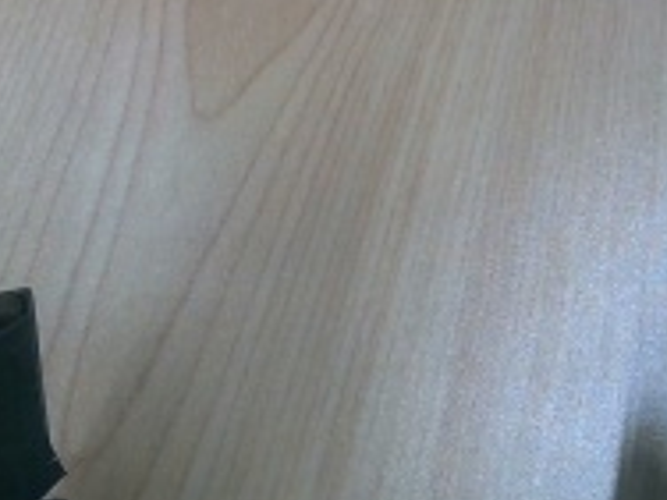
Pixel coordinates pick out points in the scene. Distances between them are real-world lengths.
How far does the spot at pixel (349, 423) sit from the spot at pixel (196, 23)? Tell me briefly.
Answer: About 7.6 centimeters, straight-line.
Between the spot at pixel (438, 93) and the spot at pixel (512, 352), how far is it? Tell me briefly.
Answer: Just about 4.7 centimeters.
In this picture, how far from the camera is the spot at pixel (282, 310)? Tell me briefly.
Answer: 11.3 centimeters, roughly.
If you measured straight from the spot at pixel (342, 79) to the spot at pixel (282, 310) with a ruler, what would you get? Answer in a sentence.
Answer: They're about 4.4 centimeters apart.
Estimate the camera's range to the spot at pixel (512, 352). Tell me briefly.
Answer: Roughly 11.1 centimeters from the viewpoint.
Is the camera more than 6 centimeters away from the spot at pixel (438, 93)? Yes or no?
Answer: Yes.
